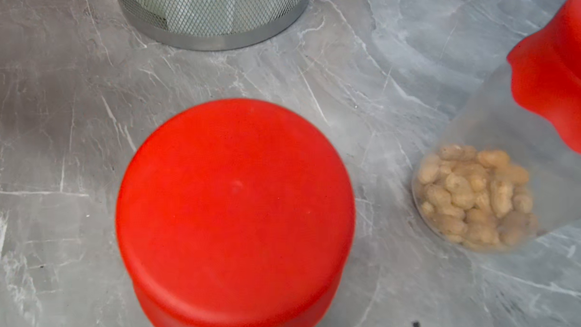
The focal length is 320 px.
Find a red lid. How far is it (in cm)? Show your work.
Pixel: (237, 212)
Edges: (120, 191), (343, 265)
Size in the image = sqrt((343 - 120)^2 + (265 - 191)^2) = 235 px
Physical size: about 6.3 cm
Depth = focal length * physical size / size in the image = 320 * 6.3 / 235 = 8.6 cm
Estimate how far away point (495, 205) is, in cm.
17.1
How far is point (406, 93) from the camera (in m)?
0.281
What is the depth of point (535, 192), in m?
0.151
